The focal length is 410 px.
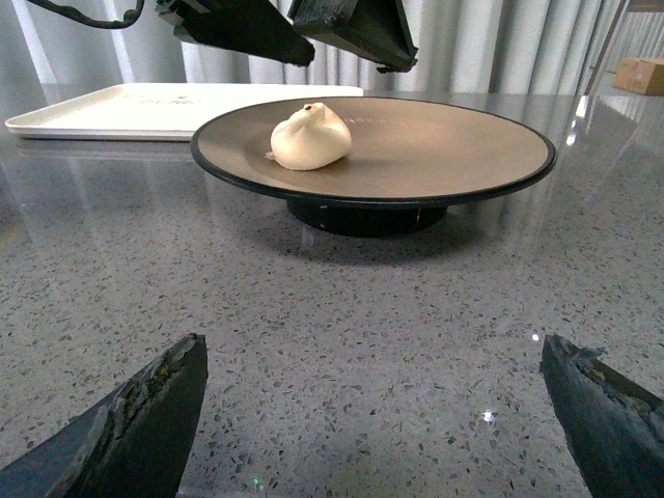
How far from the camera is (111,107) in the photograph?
22.02 inches

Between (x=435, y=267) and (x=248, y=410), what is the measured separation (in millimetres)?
126

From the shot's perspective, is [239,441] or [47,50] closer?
[239,441]

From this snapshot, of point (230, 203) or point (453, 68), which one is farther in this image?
point (453, 68)

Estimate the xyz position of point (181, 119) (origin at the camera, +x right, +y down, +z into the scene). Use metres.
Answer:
(-0.183, -0.162, 0.496)

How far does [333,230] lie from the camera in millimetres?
256

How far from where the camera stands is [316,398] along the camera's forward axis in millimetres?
146

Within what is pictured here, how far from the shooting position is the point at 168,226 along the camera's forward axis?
26.5 cm

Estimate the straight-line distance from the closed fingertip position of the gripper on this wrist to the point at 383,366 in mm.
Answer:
63

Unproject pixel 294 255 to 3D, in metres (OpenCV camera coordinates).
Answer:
(-0.022, 0.001, 0.233)

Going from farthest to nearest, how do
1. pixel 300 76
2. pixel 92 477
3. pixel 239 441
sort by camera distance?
pixel 300 76, pixel 239 441, pixel 92 477

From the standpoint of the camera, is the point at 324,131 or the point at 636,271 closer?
the point at 636,271

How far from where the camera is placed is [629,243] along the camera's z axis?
0.802 ft

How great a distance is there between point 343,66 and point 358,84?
3.7 centimetres

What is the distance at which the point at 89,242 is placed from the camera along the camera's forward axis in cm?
24.8

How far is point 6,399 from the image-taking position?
14.6 centimetres

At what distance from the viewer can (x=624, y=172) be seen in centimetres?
35.0

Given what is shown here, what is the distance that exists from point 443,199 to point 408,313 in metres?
0.054

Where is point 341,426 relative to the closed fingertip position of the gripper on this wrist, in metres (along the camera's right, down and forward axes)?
(-0.005, 0.035, 0.036)

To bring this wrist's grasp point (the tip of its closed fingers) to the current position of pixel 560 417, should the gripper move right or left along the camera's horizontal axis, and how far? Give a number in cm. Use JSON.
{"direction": "right", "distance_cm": 4.4}

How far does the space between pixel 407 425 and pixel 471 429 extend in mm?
21

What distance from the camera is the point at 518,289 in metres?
0.203

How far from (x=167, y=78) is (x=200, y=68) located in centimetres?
8.5

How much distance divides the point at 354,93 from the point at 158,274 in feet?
1.580

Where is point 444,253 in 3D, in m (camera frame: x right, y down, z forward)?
(0.064, 0.000, 0.235)

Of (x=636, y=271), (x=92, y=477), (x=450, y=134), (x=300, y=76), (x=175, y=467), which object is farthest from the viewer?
(x=300, y=76)

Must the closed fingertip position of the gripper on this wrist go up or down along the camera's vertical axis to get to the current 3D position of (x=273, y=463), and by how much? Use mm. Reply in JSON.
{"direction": "down", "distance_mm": 42}
